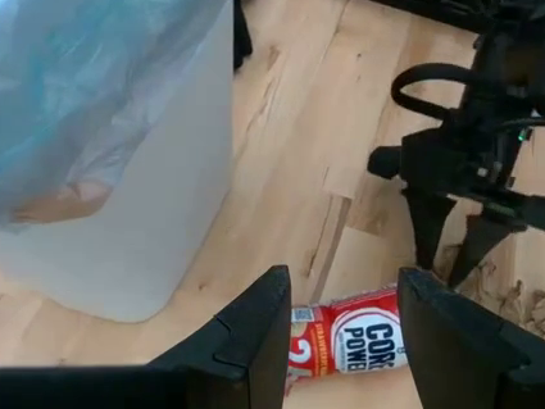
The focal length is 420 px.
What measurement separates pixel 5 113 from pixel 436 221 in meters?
0.322

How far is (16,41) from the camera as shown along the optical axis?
0.386 ft

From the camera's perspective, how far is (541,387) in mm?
48

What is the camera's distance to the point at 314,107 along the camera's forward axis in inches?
19.00

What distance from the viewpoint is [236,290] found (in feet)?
1.240

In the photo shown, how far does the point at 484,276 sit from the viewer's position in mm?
387

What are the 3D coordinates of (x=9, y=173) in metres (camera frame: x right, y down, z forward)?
(-0.075, -0.009, 0.127)

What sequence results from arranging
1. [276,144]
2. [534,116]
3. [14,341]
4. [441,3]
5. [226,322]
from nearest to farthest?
1. [226,322]
2. [534,116]
3. [14,341]
4. [276,144]
5. [441,3]

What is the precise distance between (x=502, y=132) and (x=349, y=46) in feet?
0.978

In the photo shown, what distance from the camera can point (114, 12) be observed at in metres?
0.140

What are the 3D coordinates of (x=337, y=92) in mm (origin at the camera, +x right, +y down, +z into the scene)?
(79, -133, 495)

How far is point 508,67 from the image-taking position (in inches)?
10.53

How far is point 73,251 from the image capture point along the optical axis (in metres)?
0.220

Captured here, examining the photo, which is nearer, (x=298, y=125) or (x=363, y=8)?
(x=298, y=125)

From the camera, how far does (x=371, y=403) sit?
0.335m

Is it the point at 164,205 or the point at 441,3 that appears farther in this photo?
the point at 441,3

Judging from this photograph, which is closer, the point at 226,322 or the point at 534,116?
the point at 226,322

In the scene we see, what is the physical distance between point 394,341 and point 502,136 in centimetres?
17.2

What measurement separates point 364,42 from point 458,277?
0.336 meters

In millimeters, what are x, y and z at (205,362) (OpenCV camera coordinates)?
(-10, 23, 61)

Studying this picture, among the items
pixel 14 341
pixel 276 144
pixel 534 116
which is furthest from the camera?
pixel 276 144

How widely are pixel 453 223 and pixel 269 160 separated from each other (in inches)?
7.97

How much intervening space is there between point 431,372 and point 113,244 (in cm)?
19.6
